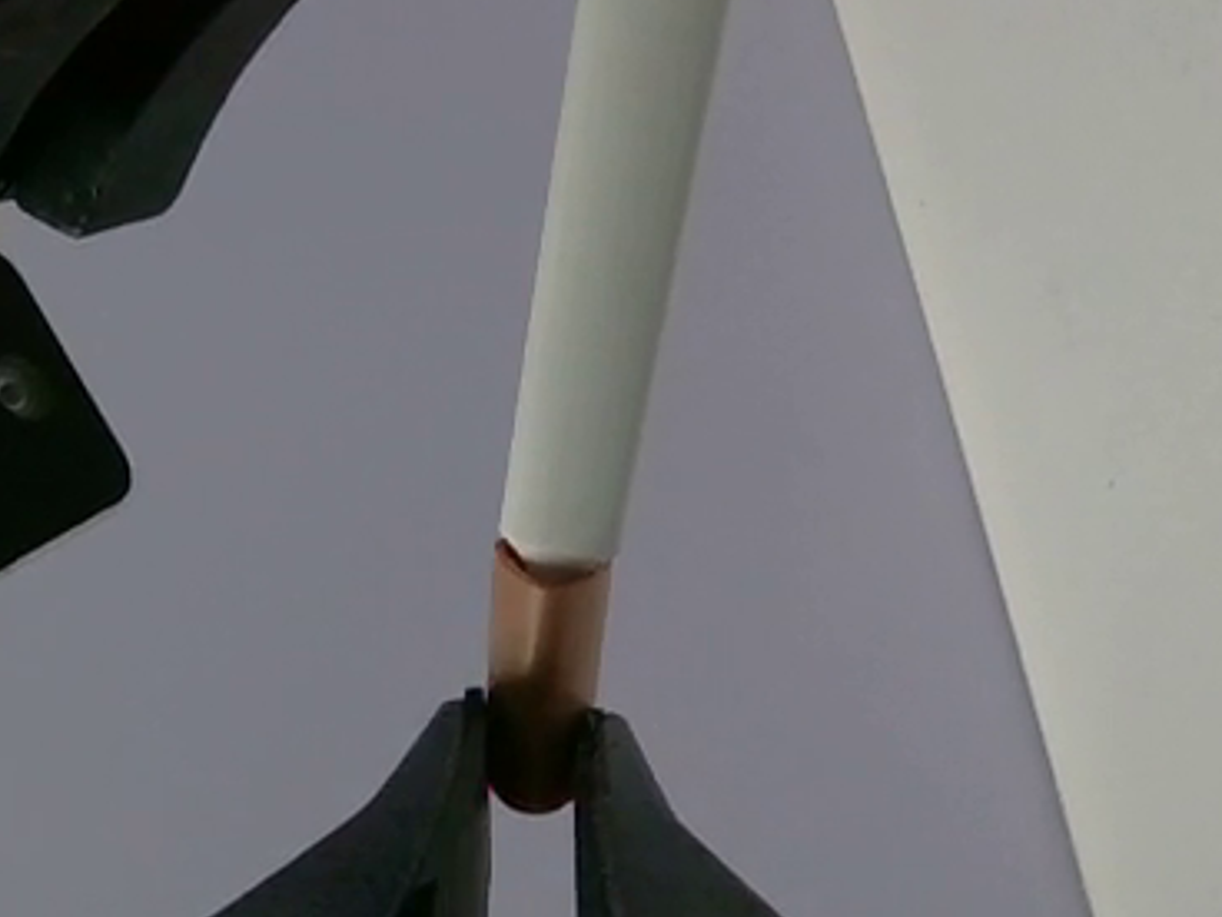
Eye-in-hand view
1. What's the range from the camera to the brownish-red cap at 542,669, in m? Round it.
0.14 metres
